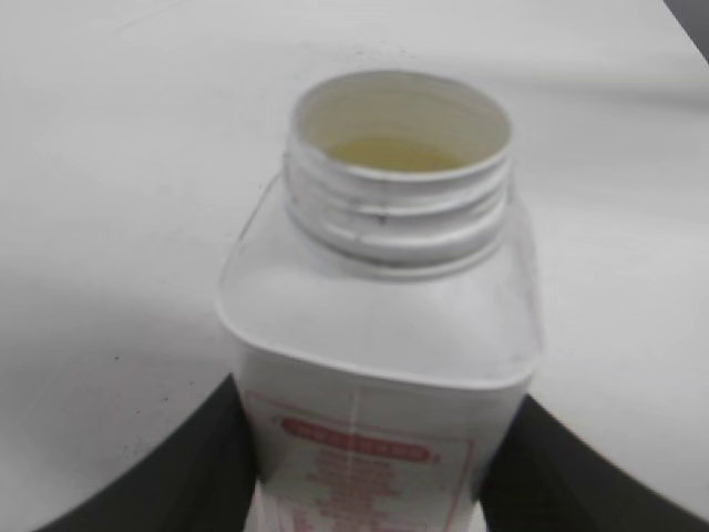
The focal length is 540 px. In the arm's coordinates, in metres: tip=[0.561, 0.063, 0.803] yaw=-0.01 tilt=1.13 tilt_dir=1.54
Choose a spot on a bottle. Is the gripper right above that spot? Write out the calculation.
Bottle: pixel (394, 435)
Where the gripper would land: (354, 480)
Gap right in the picture ≈ 0.002 m
Gap up in the picture ≈ -0.024 m, ignoring height (the point only appears above the landing spot because of the viewpoint)
Picture right, in the arm's axes = (cos(yaw), sin(yaw)) = (cos(-0.01), sin(-0.01)) = (1.000, -0.010)
Picture up, in the arm's axes = (-sin(yaw), cos(yaw)) = (0.010, 1.000)
Move = gap right × picture right + gap up × picture up = 0.002 × (1.000, -0.010) + (-0.024) × (0.010, 1.000) = (0.002, -0.024) m
New position = tip + move = (0.561, 0.063) + (0.002, -0.024) = (0.563, 0.039) m
Distance to move = √(0.002² + (-0.024)²) = 0.024 m
Lined up (within 0.02 m)? 0.024 ≥ 0.02, so no
